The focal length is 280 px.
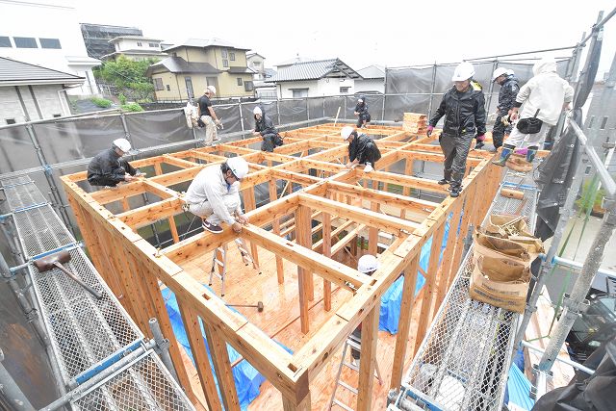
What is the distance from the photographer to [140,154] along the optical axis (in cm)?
771

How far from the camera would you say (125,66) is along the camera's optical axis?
2952cm

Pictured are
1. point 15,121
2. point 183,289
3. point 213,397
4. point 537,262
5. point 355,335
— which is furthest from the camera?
point 15,121

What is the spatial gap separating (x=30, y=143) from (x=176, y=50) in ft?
90.0

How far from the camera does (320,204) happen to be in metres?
3.98

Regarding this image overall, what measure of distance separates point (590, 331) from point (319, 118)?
11.5m

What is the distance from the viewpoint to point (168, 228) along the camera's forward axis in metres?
9.22

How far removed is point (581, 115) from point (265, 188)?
8485 millimetres

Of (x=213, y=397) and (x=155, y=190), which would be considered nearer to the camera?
(x=213, y=397)

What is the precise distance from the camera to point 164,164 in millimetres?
8586

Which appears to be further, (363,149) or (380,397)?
(363,149)

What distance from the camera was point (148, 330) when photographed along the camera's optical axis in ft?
14.1

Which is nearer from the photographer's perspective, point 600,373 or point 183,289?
point 600,373

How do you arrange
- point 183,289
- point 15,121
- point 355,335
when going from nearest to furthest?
point 183,289
point 355,335
point 15,121

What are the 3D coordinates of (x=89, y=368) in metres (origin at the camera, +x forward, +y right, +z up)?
(2.33, -1.83, -1.36)

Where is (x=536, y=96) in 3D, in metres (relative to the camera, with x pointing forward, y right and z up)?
(4.82, 3.96, 1.88)

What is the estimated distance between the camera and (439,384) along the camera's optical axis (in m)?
2.36

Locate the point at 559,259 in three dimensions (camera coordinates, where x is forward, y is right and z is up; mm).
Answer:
(3098, 2805, -601)

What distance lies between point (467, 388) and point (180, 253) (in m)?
3.00

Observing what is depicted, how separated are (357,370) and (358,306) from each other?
238 centimetres

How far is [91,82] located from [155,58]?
11.3 metres

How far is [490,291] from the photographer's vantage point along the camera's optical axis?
299cm

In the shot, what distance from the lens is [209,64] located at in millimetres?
28516
